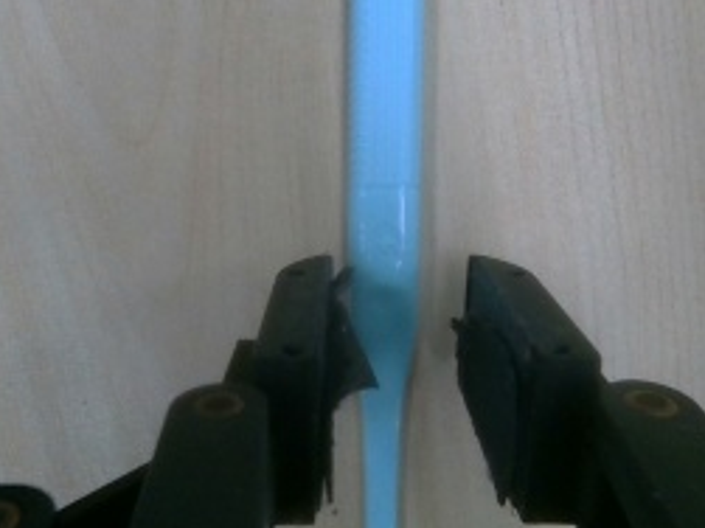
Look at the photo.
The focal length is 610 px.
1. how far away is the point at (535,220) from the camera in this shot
11.6 centimeters
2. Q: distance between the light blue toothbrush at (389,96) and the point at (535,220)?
3.6 centimeters
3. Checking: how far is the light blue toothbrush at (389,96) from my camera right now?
11.1 centimeters
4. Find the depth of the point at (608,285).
11.8 centimeters
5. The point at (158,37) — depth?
11.2 centimeters
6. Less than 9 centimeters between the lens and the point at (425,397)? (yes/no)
no
